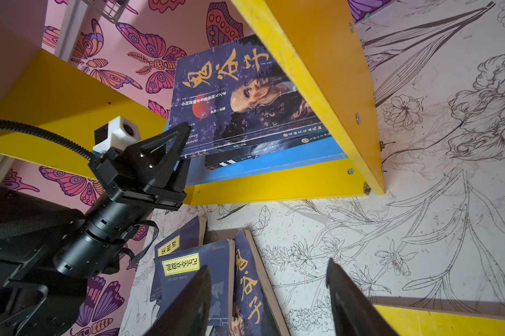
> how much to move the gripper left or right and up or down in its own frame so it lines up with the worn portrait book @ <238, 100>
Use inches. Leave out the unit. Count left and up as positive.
(+1.3, +1.9)
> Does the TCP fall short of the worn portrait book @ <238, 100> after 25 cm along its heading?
No.
